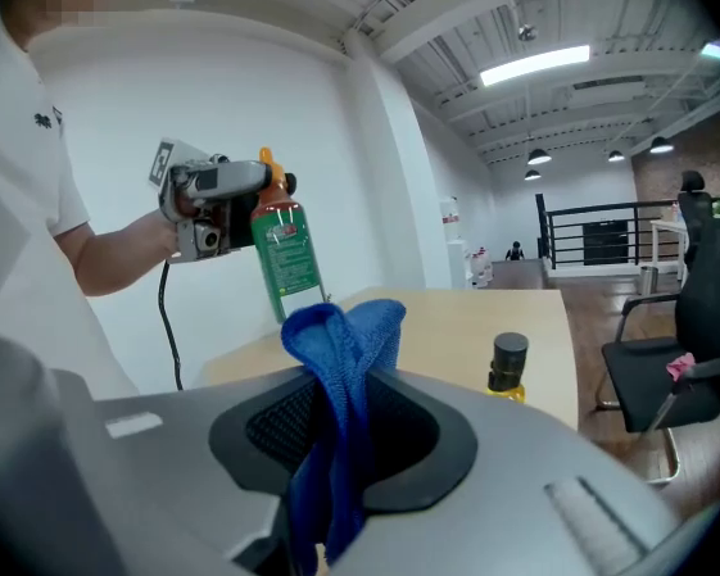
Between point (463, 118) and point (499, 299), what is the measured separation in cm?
400.2

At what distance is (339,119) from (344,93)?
1.100 feet

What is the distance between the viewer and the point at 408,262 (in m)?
1.342

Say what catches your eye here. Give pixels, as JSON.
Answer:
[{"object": "bunched blue microfibre cloth", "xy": [344, 343]}]

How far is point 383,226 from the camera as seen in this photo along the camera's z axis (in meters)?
1.368

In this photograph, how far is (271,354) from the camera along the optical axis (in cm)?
63.4

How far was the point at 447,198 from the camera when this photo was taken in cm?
176.8

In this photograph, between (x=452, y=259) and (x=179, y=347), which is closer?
(x=179, y=347)

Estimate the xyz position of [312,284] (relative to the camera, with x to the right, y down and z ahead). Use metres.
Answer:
(-0.041, -0.003, 0.165)

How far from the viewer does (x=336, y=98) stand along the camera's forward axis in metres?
1.035

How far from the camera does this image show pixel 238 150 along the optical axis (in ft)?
2.226

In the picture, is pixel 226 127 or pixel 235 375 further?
pixel 226 127

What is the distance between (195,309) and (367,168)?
136.0 centimetres

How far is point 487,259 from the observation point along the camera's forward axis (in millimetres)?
2798

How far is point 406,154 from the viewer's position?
1.176 metres

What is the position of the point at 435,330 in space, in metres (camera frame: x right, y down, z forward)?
(0.237, 0.134, 0.587)

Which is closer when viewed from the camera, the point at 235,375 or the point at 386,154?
the point at 235,375

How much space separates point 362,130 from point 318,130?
403mm
